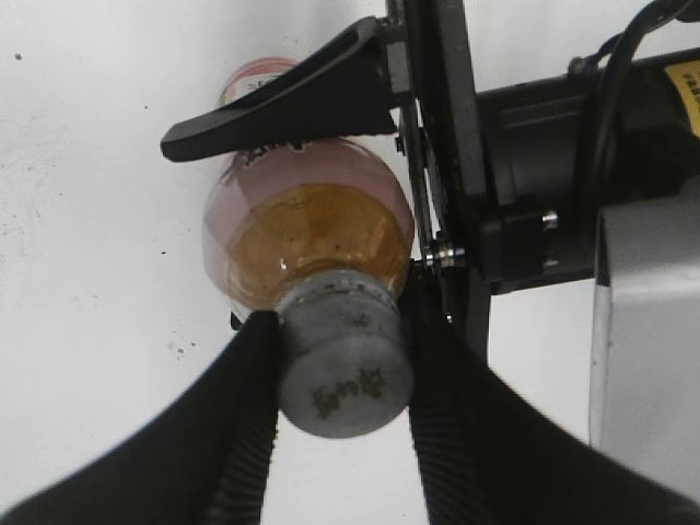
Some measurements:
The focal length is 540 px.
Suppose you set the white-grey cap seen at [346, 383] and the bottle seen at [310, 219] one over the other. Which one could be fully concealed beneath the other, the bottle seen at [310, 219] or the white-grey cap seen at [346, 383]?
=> The white-grey cap
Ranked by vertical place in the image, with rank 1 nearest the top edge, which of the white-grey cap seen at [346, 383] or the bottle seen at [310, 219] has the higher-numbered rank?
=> The white-grey cap
